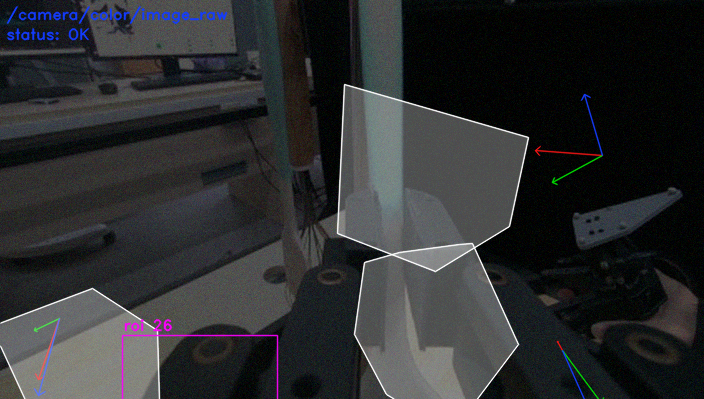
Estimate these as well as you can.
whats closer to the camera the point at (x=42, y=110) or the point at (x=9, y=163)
the point at (x=9, y=163)
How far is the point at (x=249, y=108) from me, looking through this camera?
128 cm
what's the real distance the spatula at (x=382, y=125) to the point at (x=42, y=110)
143 cm
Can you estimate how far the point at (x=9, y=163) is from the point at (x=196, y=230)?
102 cm
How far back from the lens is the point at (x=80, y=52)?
139 cm
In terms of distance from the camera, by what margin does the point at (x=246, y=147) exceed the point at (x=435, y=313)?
153 cm
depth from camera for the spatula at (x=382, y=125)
10 cm
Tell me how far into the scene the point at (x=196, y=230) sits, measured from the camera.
184 cm
